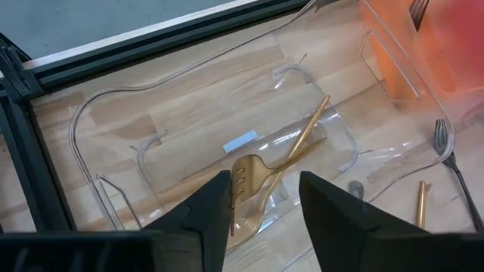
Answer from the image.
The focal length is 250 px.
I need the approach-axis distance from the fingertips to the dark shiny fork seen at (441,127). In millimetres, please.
Moving straight along its axis, the tool tip reaches the level of the dark shiny fork seen at (441,127) after 212 mm.
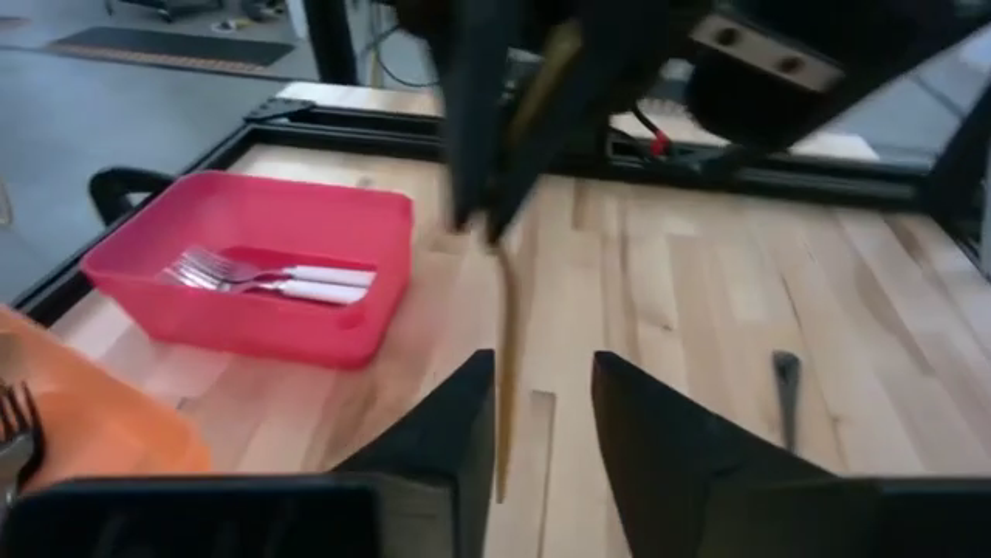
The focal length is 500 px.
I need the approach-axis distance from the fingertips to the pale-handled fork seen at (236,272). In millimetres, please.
Moving straight along its axis, the tool tip reaches the level of the pale-handled fork seen at (236,272) after 274 mm.
